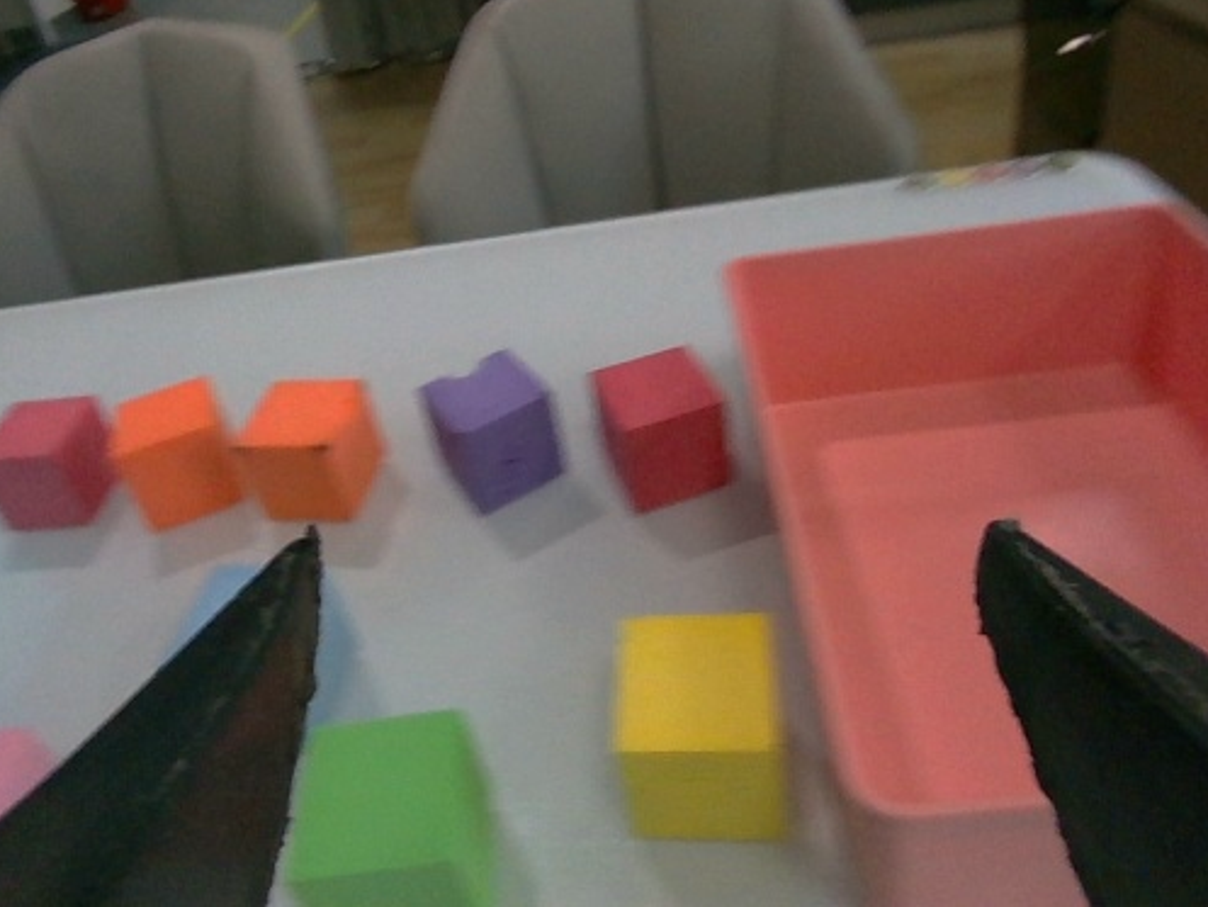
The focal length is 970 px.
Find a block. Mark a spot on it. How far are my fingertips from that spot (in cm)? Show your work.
Where the fingertips would meet: pixel (604, 552), depth: about 10.0 cm
Block: pixel (698, 723), depth: about 35.7 cm
Ahead = object depth - fingertip depth = 35.7 - 10.0 = 25.7 cm
Right of the fingertips: about 5.5 cm
Down from the fingertips: about 12.1 cm
Straight-line distance = sqrt(ahead^2 + right^2 + down^2) = sqrt(25.7^2 + 5.5^2 + 12.1^2) = 28.9 cm
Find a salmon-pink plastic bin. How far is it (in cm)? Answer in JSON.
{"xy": [1087, 378], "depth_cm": 56.2}
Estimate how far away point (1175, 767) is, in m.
0.072
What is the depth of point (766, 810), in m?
0.366
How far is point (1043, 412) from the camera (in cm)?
54.6
